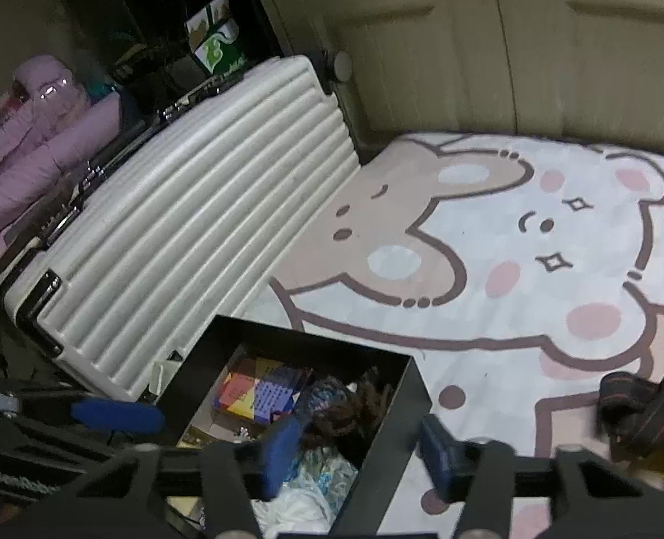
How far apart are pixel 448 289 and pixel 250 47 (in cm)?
58.7

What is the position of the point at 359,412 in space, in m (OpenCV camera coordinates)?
(0.017, 0.091, 0.255)

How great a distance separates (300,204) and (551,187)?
0.314 meters

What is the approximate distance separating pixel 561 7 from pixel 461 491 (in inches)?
21.15

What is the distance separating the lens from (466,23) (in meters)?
0.466

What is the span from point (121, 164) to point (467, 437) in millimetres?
450

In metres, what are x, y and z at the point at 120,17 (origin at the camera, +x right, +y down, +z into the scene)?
(-0.524, -0.634, 0.784)

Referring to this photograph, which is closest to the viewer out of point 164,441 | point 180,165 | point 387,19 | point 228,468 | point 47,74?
point 228,468

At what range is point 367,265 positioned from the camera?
0.446 meters

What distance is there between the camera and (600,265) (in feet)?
1.083

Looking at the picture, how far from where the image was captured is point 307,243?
1.710 feet

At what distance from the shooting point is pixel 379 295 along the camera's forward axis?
0.406m

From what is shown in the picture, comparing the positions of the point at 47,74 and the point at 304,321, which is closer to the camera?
the point at 304,321

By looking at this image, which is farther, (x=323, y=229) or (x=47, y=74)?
(x=47, y=74)

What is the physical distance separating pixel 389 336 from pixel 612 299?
205 millimetres

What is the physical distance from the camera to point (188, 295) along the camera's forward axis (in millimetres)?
427

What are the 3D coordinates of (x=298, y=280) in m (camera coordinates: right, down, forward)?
(-0.038, 0.012, 0.474)

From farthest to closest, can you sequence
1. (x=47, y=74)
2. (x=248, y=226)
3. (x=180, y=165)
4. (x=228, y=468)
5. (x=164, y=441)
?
(x=47, y=74)
(x=248, y=226)
(x=180, y=165)
(x=164, y=441)
(x=228, y=468)

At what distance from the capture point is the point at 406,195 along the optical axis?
0.514 meters

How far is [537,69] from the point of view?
458 millimetres

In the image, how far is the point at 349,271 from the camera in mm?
449

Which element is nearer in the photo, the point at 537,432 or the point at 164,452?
the point at 164,452

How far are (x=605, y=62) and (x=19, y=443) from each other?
626 mm
